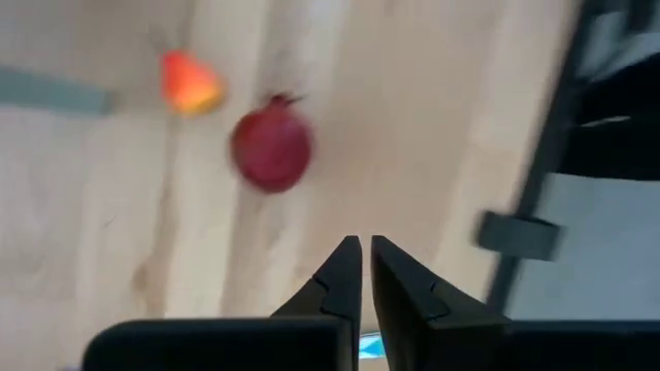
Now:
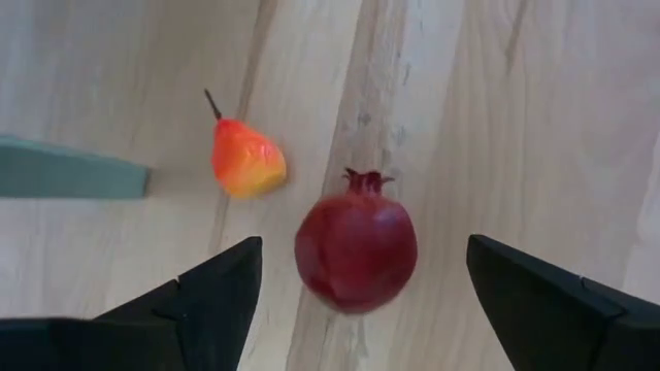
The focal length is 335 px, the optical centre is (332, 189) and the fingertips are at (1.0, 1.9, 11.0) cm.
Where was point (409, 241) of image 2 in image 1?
[305, 142]
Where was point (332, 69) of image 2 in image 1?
[254, 15]
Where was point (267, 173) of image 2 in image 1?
[206, 95]
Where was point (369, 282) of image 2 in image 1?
[277, 167]
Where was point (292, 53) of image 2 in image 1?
out of view
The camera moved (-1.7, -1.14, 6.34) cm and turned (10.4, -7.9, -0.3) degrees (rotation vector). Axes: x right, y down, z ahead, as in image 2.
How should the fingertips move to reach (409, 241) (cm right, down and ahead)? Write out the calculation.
Match in image 1: (305, 142)
Lens distortion: small
With the camera's turn undone = (305, 142) rotated by (-10.4, 7.9, 0.3) degrees = (352, 203)
Parallax in x = 352 - 409 = -57 px
Pixels from centre = 352 - 332 = 20 px
Depth = (focal length * move right - pixels from centre * move ahead) / parallax = (335 * (-1.7) - 20 * 6.34) / (-57) = (-569.5 - 126.8) / (-57) = -696.3 / (-57) = 12.2 cm
Right of the camera = (x - centre x) * depth / focal length = (409 - 332) * 12.2 / 335 = 2.8 cm
Down from the camera = (y - centre y) * depth / focal length = (241 - 189) * 12.2 / 335 = 1.9 cm
Offset = (right, down, depth) - fingertips = (2.8, 1.9, 12.2) - (1.0, 1.9, 11.0) = (1.8, 0.0, 1.2) cm
Would closing now pinch that exact spot? maybe
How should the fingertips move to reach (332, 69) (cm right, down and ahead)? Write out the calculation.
Match in image 1: (254, 15)
Lens distortion: small
With the camera's turn undone = (254, 15) rotated by (-10.4, 7.9, 0.3) degrees = (306, 89)
Parallax in x = 306 - 332 = -26 px
Pixels from centre = 306 - 332 = -26 px
Depth = (focal length * move right - pixels from centre * move ahead) / parallax = (335 * (-1.7) - (-26) * 6.34) / (-26) = (-569.5 - (-164.84)) / (-26) = -404.66 / (-26) = 15.6 cm
Right of the camera = (x - centre x) * depth / focal length = (332 - 332) * 15.6 / 335 = 0.0 cm
Down from the camera = (y - centre y) * depth / focal length = (69 - 189) * 15.6 / 335 = -5.6 cm
Offset = (right, down, depth) - fingertips = (0.0, -5.6, 15.6) - (1.0, 1.9, 11.0) = (-1.0, -7.5, 4.6) cm
Would closing now pinch that exact spot? no
